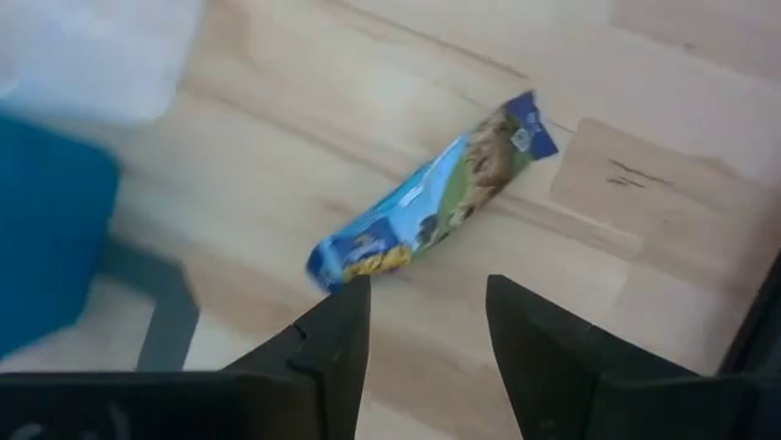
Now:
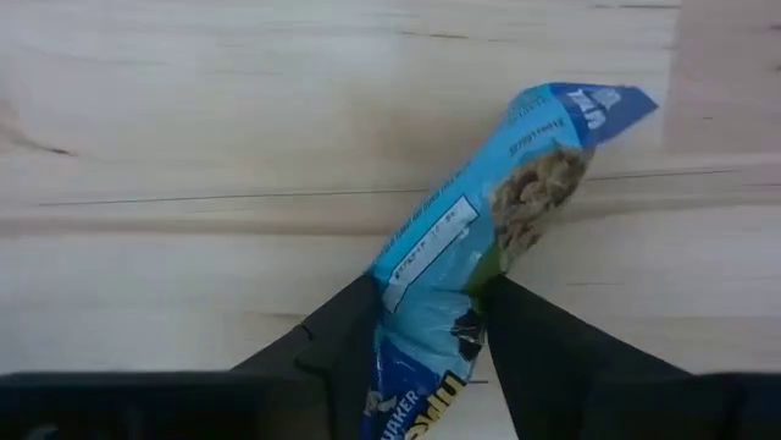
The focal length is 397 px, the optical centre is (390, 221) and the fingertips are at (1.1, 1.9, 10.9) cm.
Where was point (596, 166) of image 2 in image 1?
[513, 187]
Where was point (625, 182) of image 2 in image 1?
[524, 204]
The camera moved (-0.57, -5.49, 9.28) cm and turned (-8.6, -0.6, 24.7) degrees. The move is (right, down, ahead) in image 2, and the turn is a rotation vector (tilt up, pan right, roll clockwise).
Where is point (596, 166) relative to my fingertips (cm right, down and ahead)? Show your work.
Same point in image 1: (513, 187)
Lens distortion: small
With the camera's turn undone = (513, 187) rotated by (8.6, 0.6, -24.7) degrees = (482, 76)
Disparity in x = 482 - 596 = -114 px
Pixels from centre = 482 - 390 = 92 px
Depth = (focal length * move right - pixels from centre * move ahead) / disparity = (397 * (-0.57) - 92 * 9.28) / (-114) = (-226.29 - 853.76) / (-114) = -1080.05 / (-114) = 9.5 cm
Right of the camera = (x - centre x) * depth / focal length = (596 - 390) * 9.5 / 397 = 4.9 cm
Down from the camera = (y - centre y) * depth / focal length = (166 - 221) * 9.5 / 397 = -1.3 cm
From the fingertips = (right, down, depth) - fingertips = (4.9, -1.3, 9.5) - (1.1, 1.9, 10.9) = (3.8, -3.2, -1.4) cm
Between the fingers? no
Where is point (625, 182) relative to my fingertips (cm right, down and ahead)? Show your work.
Same point in image 1: (524, 204)
Lens distortion: small
With the camera's turn undone = (524, 204) rotated by (8.6, 0.6, -24.7) degrees = (499, 87)
Disparity in x = 499 - 625 = -126 px
Pixels from centre = 499 - 390 = 109 px
Depth = (focal length * move right - pixels from centre * move ahead) / disparity = (397 * (-0.57) - 109 * 9.28) / (-126) = (-226.29 - 1011.52) / (-126) = -1237.81 / (-126) = 9.8 cm
Right of the camera = (x - centre x) * depth / focal length = (625 - 390) * 9.8 / 397 = 5.8 cm
Down from the camera = (y - centre y) * depth / focal length = (182 - 221) * 9.8 / 397 = -1.0 cm
From the fingertips = (right, down, depth) - fingertips = (5.8, -1.0, 9.8) - (1.1, 1.9, 10.9) = (4.7, -2.9, -1.1) cm
Between the fingers? no
